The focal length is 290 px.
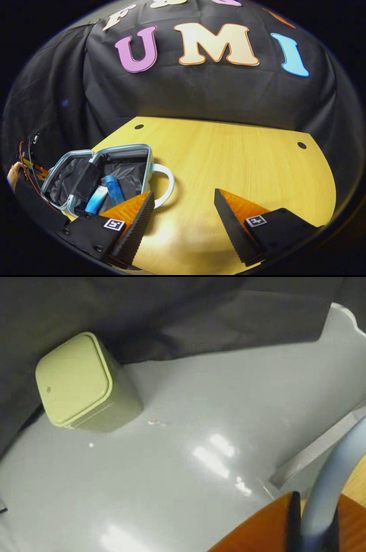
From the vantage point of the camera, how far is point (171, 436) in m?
0.962

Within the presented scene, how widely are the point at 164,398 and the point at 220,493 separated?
1.313 ft

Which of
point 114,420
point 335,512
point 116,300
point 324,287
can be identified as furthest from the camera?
point 114,420

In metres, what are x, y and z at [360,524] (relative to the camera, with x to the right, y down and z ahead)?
(0.066, 0.054, 0.091)

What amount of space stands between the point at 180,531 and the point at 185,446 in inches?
13.27

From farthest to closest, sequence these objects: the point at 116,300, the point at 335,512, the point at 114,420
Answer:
the point at 114,420 > the point at 116,300 > the point at 335,512

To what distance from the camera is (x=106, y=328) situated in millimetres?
637

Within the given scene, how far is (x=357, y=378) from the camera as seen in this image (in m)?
0.852

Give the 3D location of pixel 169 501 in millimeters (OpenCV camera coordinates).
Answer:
(-69, 329, 938)

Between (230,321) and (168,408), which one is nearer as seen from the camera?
(230,321)

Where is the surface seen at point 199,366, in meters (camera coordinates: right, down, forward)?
(0.055, -0.187, 0.971)

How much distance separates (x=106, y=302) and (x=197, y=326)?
0.328 metres

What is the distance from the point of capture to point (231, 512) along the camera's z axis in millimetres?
890

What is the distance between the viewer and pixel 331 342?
0.883m

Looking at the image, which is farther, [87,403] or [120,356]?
[120,356]

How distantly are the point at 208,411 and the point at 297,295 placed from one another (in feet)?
1.654

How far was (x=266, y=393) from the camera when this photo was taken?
915 mm

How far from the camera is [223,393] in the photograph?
0.944m

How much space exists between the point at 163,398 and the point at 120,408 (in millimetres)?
212

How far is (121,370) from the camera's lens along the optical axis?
35.59 inches

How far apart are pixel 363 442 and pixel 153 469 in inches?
35.50

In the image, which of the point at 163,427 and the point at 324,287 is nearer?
the point at 324,287

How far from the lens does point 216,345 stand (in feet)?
2.893
